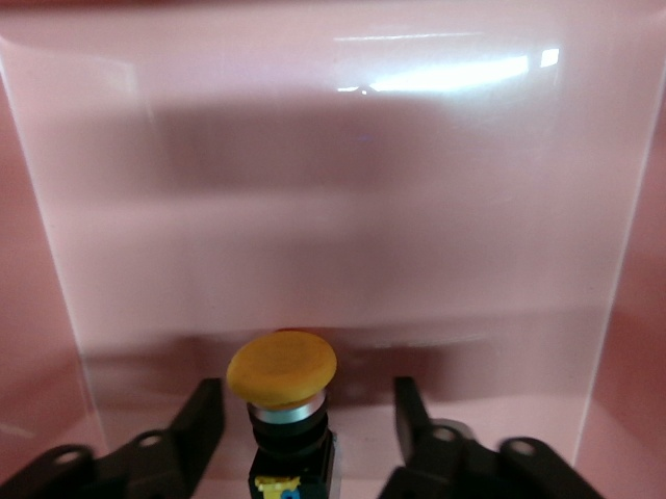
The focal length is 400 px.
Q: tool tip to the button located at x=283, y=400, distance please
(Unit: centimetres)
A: 3.1 centimetres
